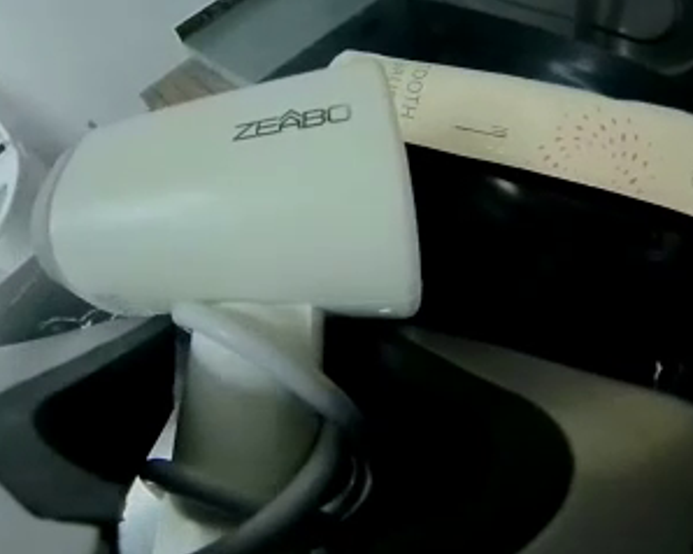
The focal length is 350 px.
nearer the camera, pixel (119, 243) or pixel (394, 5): pixel (119, 243)
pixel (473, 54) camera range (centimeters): 16.6
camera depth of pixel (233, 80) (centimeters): 122.8
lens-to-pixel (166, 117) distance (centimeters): 7.7
